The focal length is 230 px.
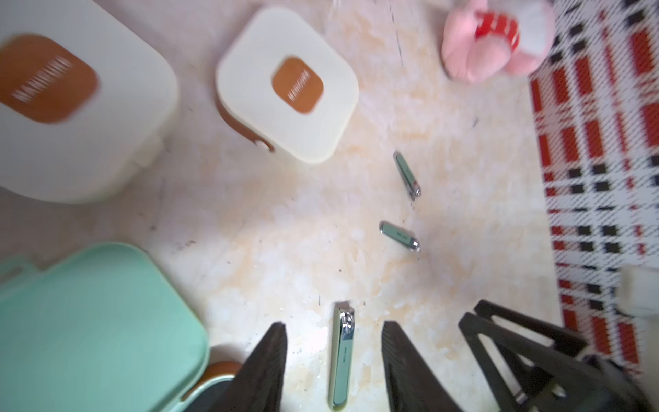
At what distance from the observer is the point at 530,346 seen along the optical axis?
159 mm

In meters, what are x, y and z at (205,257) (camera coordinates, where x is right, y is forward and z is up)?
(-0.097, 0.176, -0.039)

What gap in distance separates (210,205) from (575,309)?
0.70m

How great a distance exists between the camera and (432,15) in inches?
12.94

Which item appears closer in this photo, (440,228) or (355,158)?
(355,158)

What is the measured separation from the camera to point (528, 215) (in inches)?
16.31

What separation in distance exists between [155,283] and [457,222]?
1.096 ft

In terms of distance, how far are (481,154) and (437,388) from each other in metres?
0.38

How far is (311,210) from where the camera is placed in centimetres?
22.0

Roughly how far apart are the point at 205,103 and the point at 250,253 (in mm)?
118

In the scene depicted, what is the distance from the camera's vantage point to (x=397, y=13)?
29.6 cm

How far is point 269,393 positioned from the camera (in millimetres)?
75

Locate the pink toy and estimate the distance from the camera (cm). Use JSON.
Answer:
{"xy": [477, 47], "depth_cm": 27.6}

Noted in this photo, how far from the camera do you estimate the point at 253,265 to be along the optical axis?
192mm

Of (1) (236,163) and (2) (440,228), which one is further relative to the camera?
(2) (440,228)

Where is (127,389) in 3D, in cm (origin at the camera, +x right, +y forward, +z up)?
(-13.0, 14.6, -11.0)

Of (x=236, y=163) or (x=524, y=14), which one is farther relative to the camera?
(x=524, y=14)

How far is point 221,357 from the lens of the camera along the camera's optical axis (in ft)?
0.58
